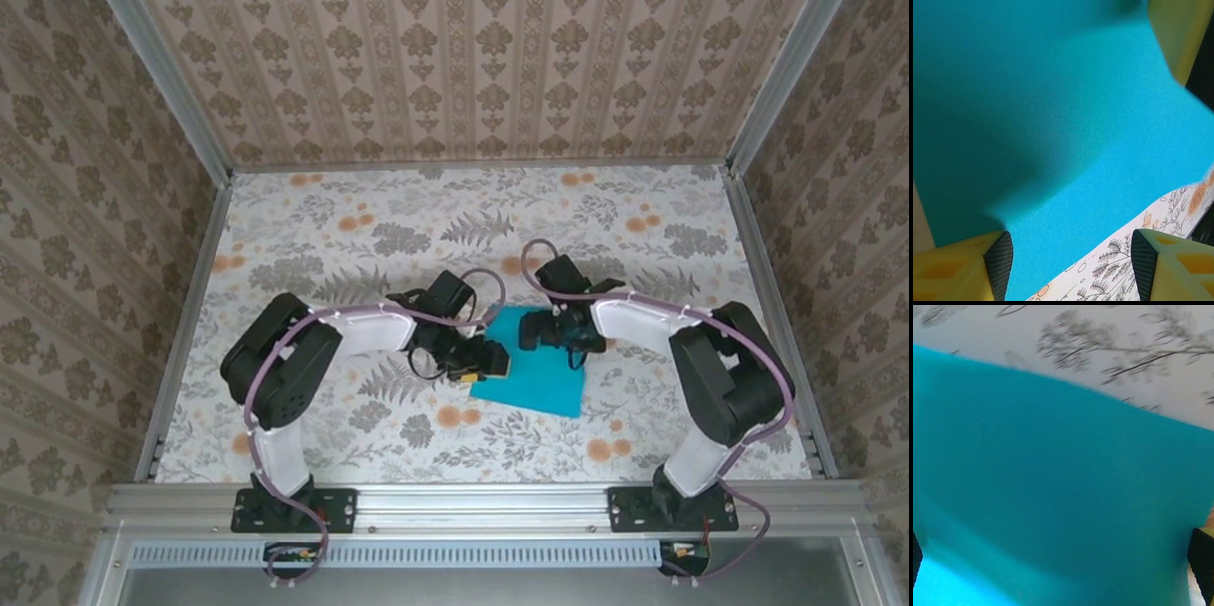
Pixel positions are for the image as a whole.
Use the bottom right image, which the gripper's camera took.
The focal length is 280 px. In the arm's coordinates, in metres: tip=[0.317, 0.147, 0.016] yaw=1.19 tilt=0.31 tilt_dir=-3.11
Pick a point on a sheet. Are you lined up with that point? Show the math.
Sheet: pixel (1049, 480)
Where the gripper would land: (1056, 535)
Error right in the image ≈ -0.003 m
Error up in the image ≈ 0.020 m
Image right, in the arm's axes = (cos(yaw), sin(yaw)) = (cos(1.19), sin(1.19)) = (0.372, 0.928)
Image up, in the arm's axes = (-sin(yaw), cos(yaw)) = (-0.928, 0.372)
Move = error right * image right + error up * image up = -0.003 * (0.372, 0.928) + 0.020 * (-0.928, 0.372) = (-0.020, 0.005) m
New position = tip + move = (0.317, 0.147) + (-0.020, 0.005) = (0.297, 0.152) m
Length of the move = sqrt((-0.020)^2 + 0.005^2) = 0.021 m
Lined up (within 0.02 m)? 0.021 >= 0.02, so no
